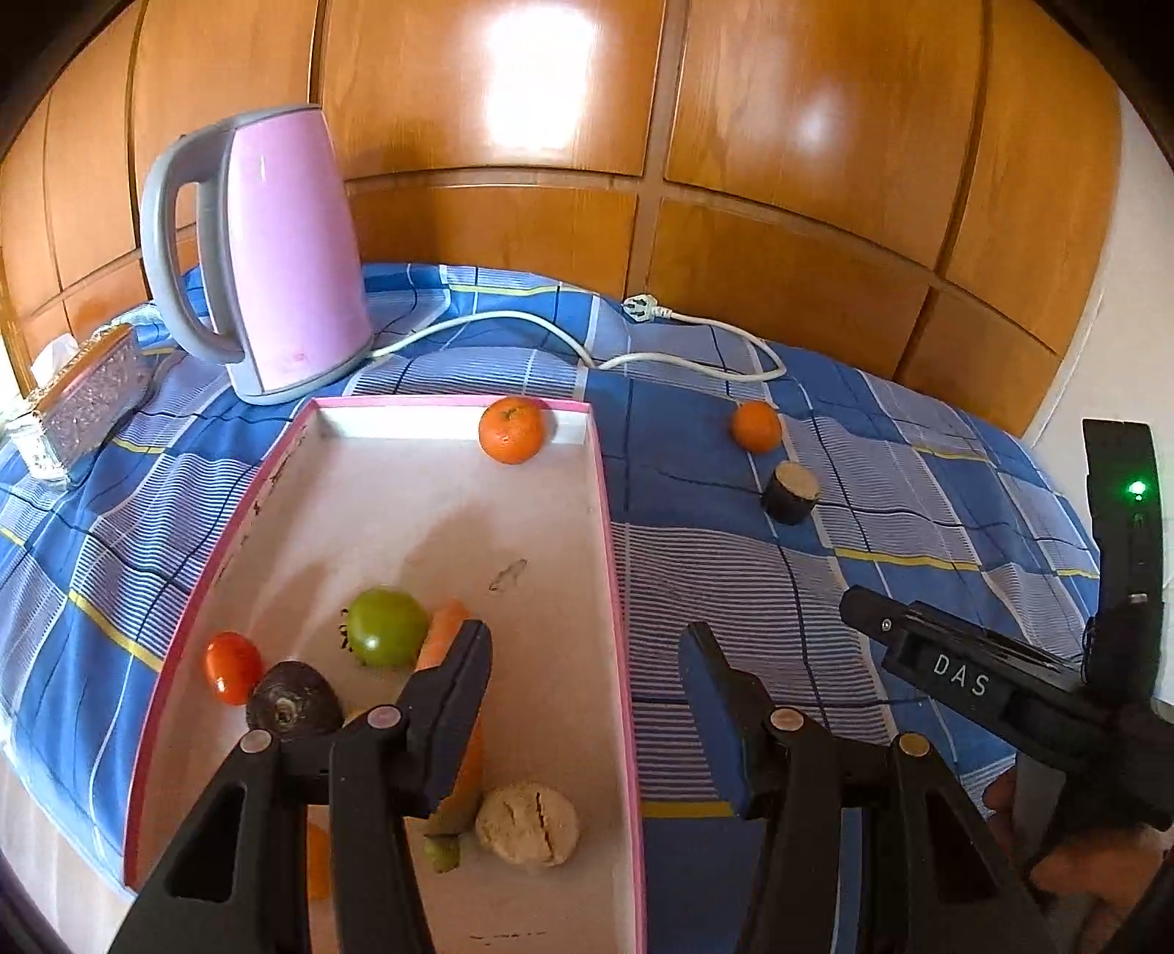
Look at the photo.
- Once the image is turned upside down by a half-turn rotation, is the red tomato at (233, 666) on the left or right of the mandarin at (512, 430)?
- right
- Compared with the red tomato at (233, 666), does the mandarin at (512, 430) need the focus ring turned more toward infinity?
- yes
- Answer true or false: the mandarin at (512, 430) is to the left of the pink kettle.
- false
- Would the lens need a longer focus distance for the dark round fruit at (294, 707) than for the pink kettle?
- no
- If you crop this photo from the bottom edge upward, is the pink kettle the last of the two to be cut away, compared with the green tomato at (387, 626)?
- yes
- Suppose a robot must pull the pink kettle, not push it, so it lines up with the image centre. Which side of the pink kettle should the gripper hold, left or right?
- right
